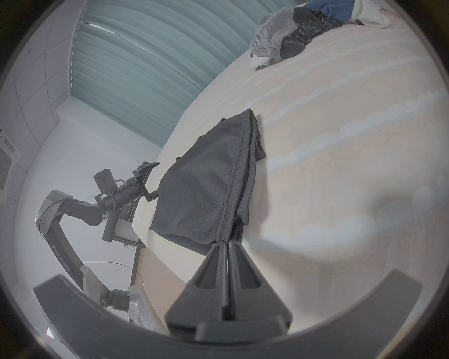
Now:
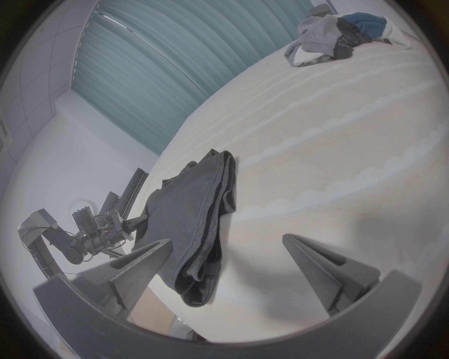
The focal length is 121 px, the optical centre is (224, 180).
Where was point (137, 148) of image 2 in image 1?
[141, 143]
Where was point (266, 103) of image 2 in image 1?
[218, 116]
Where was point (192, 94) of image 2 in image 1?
[187, 88]
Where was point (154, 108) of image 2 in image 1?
[152, 104]
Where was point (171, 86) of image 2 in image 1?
[167, 82]
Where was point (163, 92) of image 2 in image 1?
[160, 89]
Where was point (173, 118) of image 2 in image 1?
[172, 112]
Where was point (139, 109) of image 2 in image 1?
[139, 106]
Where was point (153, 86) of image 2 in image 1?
[150, 84]
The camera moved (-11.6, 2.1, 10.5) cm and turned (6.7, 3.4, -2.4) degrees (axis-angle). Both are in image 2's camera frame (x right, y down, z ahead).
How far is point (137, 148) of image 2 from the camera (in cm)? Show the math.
Match in image 1: (141, 143)
Lens distortion: too large to triangulate
Estimated depth ≈ 199.9 cm
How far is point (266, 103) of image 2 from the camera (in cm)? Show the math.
Match in image 1: (218, 116)
Lens distortion: too large to triangulate
Estimated depth ≈ 22.3 cm
